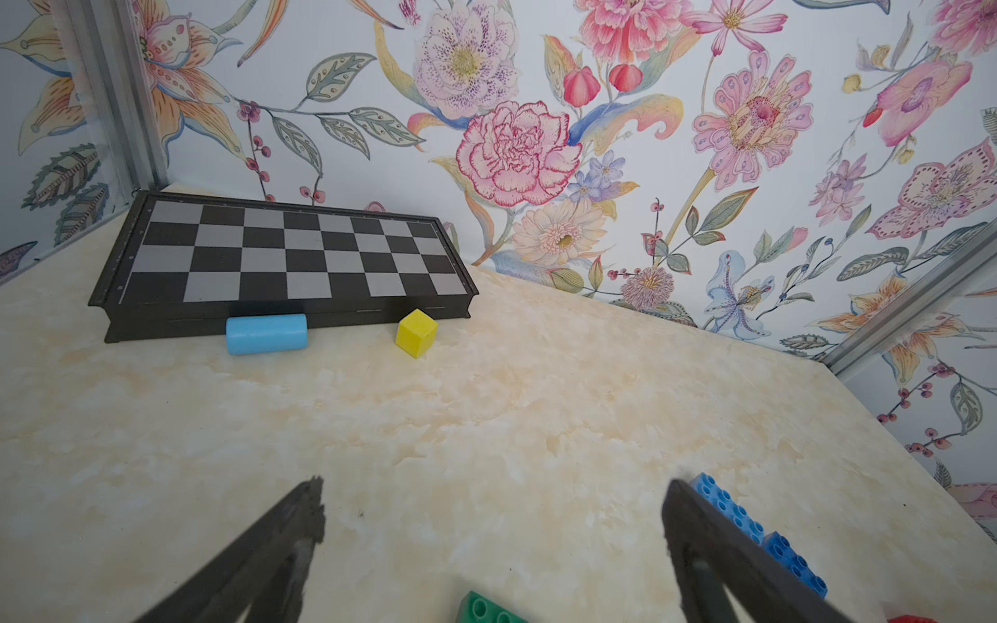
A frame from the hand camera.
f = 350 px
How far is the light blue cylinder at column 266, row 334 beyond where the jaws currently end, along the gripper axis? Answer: 186mm
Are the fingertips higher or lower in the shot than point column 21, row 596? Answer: higher
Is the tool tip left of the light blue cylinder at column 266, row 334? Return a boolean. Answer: false
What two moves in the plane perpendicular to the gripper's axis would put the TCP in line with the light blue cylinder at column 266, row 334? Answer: left: 189mm / down: 64mm
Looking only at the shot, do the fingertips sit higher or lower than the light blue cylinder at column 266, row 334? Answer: lower
